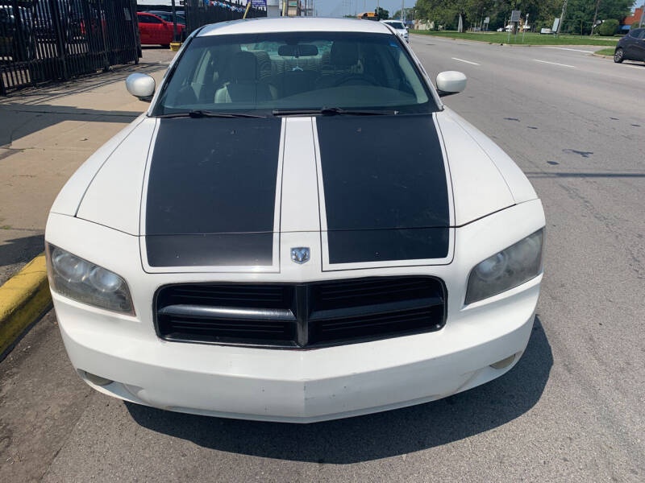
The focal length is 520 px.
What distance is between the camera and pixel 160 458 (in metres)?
2.15

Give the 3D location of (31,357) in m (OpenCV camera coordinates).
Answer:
(-1.56, 0.62, 2.80)

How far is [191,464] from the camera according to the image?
6.96ft

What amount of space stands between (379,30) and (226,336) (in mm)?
2752

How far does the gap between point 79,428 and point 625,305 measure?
3160 mm

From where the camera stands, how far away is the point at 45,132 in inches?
285

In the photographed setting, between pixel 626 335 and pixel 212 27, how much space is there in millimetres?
3414

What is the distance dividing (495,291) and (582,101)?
1061 cm

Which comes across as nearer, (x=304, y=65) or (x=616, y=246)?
(x=304, y=65)

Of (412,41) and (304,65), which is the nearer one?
(304,65)

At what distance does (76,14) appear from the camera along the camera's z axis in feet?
40.9

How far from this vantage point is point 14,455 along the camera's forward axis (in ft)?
7.13

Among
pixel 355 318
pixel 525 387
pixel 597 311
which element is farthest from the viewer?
pixel 597 311

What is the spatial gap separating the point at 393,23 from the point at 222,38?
106 feet

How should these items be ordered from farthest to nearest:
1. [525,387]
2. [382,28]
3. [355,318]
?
[382,28] > [525,387] > [355,318]

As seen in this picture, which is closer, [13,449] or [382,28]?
[13,449]

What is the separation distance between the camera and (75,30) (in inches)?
487

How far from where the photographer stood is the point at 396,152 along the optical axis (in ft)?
8.34

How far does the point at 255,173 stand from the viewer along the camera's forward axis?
2334 mm

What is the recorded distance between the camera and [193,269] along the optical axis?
189 cm

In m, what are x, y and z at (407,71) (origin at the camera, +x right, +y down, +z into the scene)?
(0.57, -1.15, 3.51)

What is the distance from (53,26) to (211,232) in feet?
39.0

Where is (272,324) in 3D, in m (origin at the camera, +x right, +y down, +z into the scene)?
(-0.19, 0.31, 1.94)
